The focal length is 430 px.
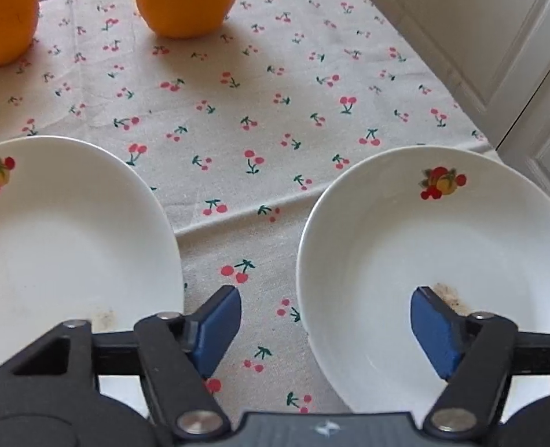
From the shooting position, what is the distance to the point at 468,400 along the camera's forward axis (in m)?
0.064

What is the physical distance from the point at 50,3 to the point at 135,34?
0.395 feet

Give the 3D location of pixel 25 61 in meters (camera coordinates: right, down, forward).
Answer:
(-0.215, -0.130, 0.300)

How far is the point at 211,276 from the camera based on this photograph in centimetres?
22.8

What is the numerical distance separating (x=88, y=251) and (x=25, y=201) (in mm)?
51

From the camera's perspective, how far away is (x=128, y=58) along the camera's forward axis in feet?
1.017

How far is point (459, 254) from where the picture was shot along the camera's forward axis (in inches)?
9.61

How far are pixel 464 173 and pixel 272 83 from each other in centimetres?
15.4

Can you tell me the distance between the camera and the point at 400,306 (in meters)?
0.222

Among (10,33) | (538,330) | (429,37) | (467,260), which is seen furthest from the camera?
(429,37)

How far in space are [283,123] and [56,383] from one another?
0.806ft

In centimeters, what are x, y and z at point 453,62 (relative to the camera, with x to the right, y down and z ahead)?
(42.0, -38.5, 91.6)

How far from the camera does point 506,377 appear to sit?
2.81 inches

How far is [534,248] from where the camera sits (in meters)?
0.229

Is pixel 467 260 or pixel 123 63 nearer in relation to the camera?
pixel 467 260

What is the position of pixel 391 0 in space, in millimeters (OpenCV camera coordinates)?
(314, -625, 1061)

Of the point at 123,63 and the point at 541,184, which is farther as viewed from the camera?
the point at 541,184

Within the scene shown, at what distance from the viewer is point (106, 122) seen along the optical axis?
275 mm

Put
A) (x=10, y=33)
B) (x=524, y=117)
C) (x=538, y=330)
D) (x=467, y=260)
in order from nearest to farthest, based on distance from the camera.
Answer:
(x=538, y=330)
(x=467, y=260)
(x=10, y=33)
(x=524, y=117)

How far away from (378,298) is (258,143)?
126 mm

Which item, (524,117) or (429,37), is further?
(429,37)

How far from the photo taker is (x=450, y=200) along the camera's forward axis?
256mm

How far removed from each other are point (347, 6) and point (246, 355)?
0.333 m
